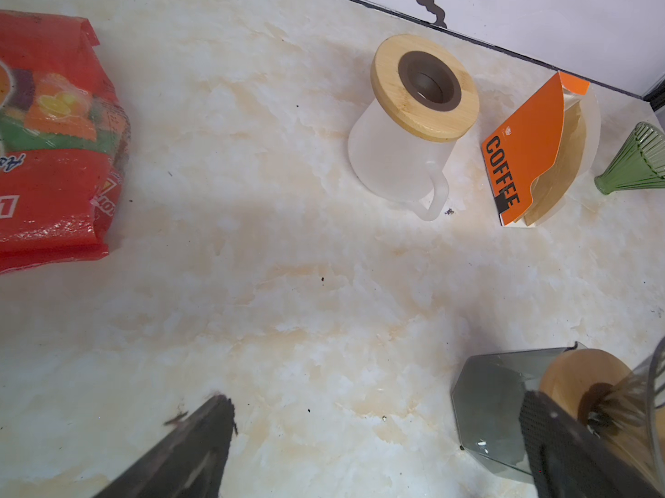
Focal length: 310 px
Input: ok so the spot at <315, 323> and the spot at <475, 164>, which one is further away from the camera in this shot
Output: The spot at <475, 164>.
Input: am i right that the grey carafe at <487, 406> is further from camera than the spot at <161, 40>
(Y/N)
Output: N.
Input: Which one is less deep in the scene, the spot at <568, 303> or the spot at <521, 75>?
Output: The spot at <568, 303>.
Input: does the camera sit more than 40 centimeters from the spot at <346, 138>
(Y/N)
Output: N.
